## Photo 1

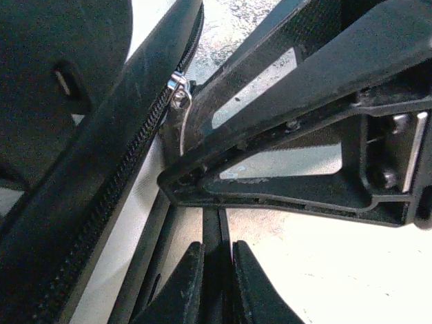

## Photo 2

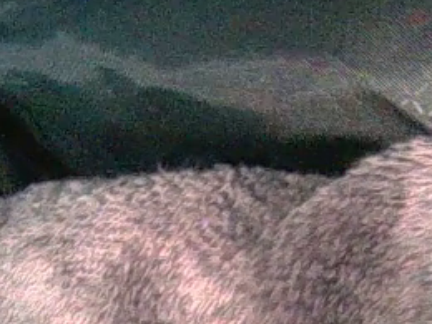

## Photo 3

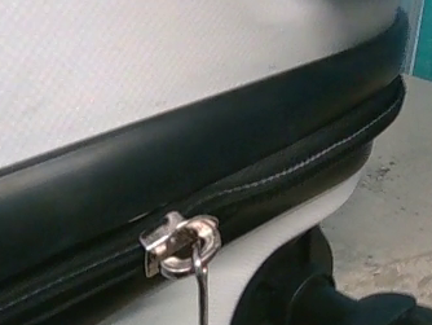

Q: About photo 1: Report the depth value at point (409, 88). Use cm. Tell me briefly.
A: Point (409, 88) sits 5.4 centimeters from the camera.
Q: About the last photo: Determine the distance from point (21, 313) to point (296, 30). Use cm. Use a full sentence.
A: Measured in 3D, the distance from point (21, 313) to point (296, 30) is 9.6 centimeters.
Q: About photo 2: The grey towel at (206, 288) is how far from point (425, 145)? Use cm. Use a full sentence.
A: The actual distance between point (425, 145) and the grey towel at (206, 288) is close to 5.2 centimeters.
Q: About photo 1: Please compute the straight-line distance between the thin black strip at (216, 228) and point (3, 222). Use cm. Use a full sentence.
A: The vector from the thin black strip at (216, 228) to point (3, 222) has a length of 6.1 centimeters.
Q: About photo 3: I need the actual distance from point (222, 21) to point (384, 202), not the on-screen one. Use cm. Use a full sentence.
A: A straight line from point (222, 21) to point (384, 202) would be 26.0 centimeters long.
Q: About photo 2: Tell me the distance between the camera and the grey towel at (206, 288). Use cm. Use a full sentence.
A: Along the camera's viewing axis, the grey towel at (206, 288) is 13.3 centimeters out.
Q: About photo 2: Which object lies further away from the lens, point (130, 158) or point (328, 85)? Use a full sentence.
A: Measured from the camera, the farther of point (130, 158) and point (328, 85) is point (130, 158).
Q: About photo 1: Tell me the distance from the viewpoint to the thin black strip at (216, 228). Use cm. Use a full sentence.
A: The thin black strip at (216, 228) has a depth from the camera of 9.3 centimeters.
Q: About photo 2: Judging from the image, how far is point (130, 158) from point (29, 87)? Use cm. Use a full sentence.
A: In the real scene, point (130, 158) and point (29, 87) are separated by 4.0 centimeters, point to point.
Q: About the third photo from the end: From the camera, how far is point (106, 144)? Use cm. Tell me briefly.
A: The distance from the camera to point (106, 144) is 7.3 centimeters.
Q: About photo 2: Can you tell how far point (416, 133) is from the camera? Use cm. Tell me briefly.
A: The depth of point (416, 133) is 13.7 centimeters.
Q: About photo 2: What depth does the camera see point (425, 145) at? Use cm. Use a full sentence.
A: From where the picture was taken, point (425, 145) is about 12.6 centimeters away.
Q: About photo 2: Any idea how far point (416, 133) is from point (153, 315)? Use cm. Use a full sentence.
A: Point (153, 315) lies at a distance from point (416, 133) of about 6.7 centimeters.
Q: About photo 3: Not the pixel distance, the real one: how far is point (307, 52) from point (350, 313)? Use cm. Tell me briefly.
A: The distance separating point (307, 52) and point (350, 313) is roughly 8.1 centimeters.
